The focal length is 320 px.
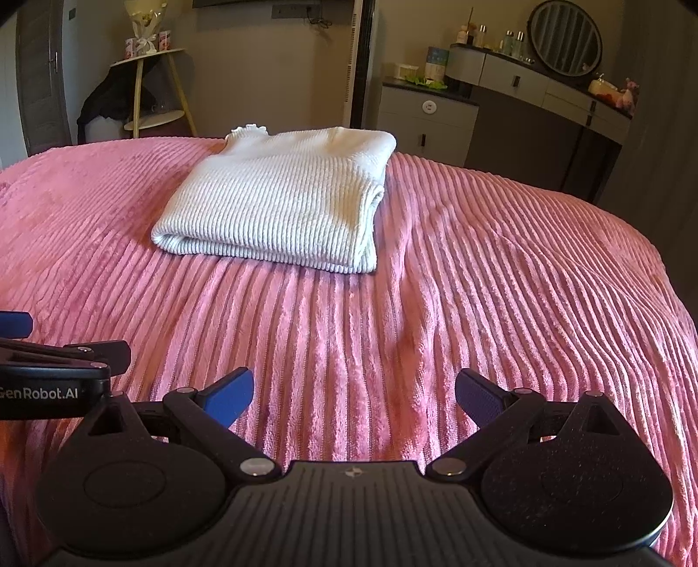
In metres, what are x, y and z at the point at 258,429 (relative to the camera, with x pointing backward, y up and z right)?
(-0.169, -0.077, -0.056)

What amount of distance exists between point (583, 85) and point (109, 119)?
2.592 metres

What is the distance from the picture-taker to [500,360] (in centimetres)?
22.2

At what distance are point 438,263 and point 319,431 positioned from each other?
187mm

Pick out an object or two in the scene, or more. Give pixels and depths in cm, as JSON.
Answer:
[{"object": "white ribbed sweater", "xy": [279, 205], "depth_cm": 26.3}, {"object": "grey dresser", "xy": [496, 75], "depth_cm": 100.0}]

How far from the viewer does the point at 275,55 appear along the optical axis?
1.382 metres

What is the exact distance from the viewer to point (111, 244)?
265 mm

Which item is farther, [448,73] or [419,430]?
[448,73]

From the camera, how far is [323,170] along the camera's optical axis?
294mm

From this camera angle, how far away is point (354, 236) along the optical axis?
247 mm

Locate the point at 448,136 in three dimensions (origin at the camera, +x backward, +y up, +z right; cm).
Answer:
(-121.8, 66.8, 39.1)

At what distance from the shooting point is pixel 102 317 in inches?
8.04

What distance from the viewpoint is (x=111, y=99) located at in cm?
119.3

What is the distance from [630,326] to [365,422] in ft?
0.955

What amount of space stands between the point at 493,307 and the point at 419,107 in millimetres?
1189

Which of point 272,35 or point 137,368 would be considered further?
point 272,35

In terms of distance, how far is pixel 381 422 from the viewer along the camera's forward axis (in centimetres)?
18.0

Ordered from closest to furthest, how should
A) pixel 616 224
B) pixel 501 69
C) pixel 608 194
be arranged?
pixel 616 224 → pixel 501 69 → pixel 608 194
